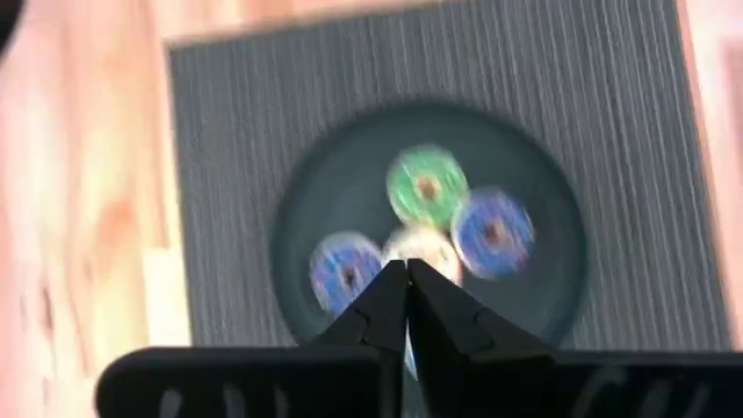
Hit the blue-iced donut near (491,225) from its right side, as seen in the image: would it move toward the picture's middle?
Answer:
Yes.
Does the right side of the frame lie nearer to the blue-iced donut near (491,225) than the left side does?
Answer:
Yes.
